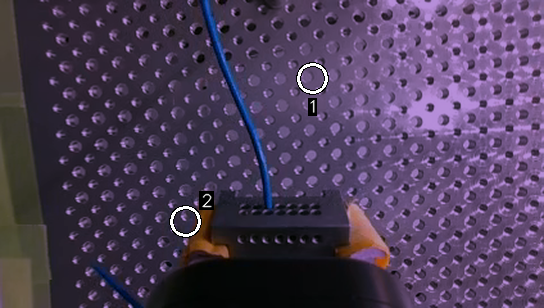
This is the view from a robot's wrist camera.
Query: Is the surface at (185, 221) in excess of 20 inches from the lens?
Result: no
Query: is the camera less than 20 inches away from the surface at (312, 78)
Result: yes
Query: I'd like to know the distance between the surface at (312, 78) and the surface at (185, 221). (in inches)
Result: My estimate is 5.8 inches.
